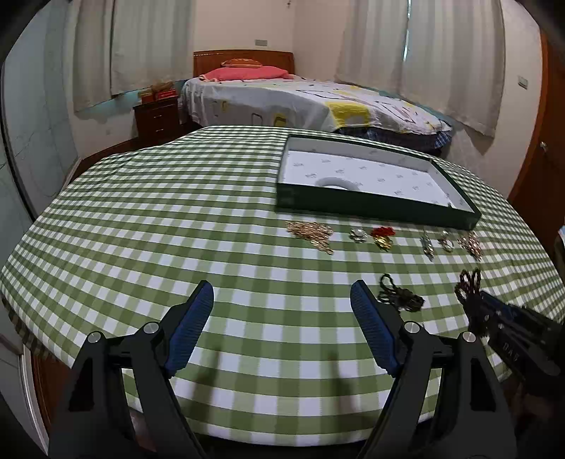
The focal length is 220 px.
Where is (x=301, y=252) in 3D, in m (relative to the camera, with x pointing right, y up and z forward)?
(0.018, -0.025, 0.218)

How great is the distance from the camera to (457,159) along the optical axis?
1.309 metres

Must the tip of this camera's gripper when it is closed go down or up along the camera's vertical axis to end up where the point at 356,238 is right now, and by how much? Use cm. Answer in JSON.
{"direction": "up", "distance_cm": 2.3}

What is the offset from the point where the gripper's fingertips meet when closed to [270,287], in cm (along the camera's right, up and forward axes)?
(-1.1, -1.7, 5.4)

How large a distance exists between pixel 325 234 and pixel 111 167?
479mm

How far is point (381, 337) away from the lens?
0.236 feet

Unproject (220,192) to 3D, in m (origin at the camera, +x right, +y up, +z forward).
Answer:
(-0.087, 0.049, 0.294)

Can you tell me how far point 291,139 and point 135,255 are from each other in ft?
1.141

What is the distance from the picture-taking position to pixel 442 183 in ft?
1.163

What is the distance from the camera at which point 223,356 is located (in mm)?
134

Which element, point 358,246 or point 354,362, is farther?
point 358,246

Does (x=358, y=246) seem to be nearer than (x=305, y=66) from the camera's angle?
Yes

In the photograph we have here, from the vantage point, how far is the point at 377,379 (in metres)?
0.122

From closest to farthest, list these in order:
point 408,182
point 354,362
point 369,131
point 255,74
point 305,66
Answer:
point 354,362 < point 408,182 < point 369,131 < point 255,74 < point 305,66

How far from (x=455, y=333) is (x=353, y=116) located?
2.366ft

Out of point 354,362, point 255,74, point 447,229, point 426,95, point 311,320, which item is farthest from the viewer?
point 255,74

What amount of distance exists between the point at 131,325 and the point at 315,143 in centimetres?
41.9

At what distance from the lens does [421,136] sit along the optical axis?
1028 millimetres

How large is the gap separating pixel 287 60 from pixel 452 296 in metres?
3.168

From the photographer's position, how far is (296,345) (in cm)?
14.6

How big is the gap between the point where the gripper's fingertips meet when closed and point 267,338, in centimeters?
5.3

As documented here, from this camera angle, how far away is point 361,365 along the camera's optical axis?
0.431 ft

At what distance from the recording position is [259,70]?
5.962ft

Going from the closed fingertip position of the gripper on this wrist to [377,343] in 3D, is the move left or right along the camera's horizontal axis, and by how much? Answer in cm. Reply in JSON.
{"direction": "right", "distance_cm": 3.9}

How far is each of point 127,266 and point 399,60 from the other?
2.206 metres

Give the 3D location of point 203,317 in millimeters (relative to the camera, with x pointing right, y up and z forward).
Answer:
(-38, -43, 93)

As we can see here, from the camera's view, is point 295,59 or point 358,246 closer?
point 358,246
